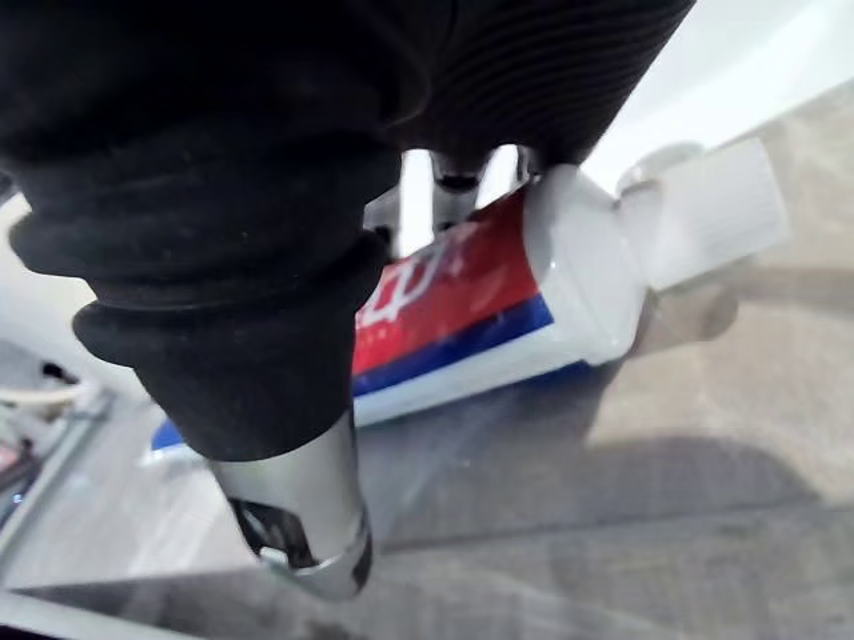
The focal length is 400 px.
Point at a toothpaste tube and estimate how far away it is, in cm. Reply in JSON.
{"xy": [531, 290], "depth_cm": 9.0}
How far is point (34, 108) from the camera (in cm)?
4.1
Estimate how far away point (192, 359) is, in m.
0.062
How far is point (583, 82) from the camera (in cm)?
6.9
